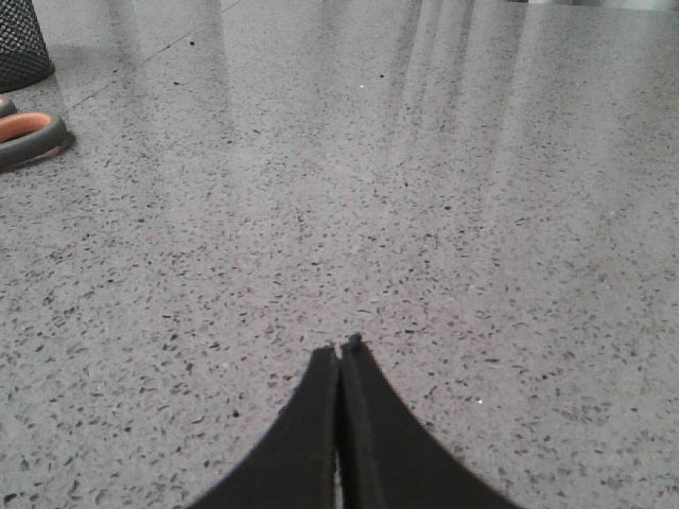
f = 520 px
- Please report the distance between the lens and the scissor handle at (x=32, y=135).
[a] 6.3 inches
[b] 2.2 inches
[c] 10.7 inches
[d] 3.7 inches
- c
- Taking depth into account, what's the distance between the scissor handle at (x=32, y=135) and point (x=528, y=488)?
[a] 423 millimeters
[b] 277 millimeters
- b
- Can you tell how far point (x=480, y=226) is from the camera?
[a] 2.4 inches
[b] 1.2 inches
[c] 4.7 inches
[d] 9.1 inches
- d
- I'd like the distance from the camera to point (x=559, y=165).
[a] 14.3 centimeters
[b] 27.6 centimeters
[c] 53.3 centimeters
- b
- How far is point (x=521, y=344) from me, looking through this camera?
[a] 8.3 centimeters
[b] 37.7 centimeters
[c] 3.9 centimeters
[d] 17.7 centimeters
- d
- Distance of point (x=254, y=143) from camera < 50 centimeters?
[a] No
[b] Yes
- b
